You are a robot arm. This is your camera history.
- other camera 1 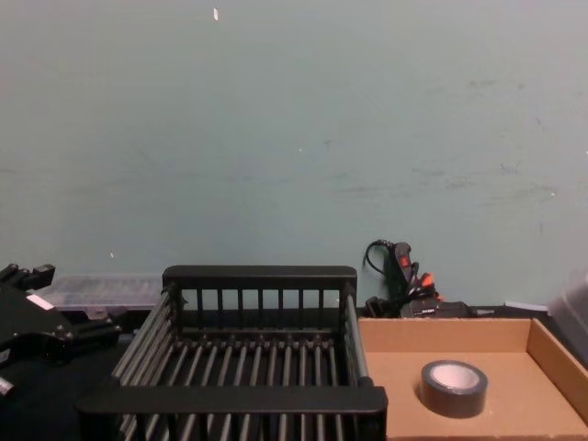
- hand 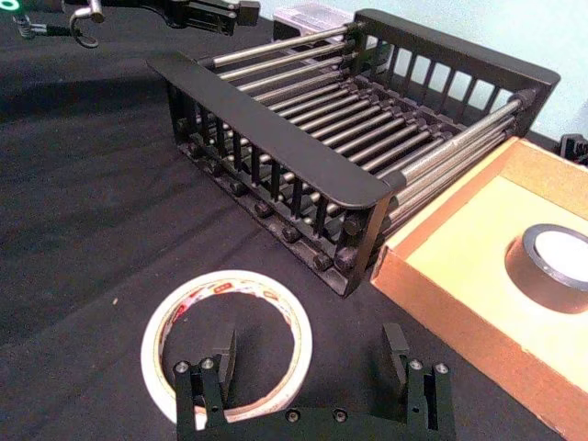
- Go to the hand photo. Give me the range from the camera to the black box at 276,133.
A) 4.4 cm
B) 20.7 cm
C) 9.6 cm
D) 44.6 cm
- B
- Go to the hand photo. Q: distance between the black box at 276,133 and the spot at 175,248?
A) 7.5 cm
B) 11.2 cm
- B
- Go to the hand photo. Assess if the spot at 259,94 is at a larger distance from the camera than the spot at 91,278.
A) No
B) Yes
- B
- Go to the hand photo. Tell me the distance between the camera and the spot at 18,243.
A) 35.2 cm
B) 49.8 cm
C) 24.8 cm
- C
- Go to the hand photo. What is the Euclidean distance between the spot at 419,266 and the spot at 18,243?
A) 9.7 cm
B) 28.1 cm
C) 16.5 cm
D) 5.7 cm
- B
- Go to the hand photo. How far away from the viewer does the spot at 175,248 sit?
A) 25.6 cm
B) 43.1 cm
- A
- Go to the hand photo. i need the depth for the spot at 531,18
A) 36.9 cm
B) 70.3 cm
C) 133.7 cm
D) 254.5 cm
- A
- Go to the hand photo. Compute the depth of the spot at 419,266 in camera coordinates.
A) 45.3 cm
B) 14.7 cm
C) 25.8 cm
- C
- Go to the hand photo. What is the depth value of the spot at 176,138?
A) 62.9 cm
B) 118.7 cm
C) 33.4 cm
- C
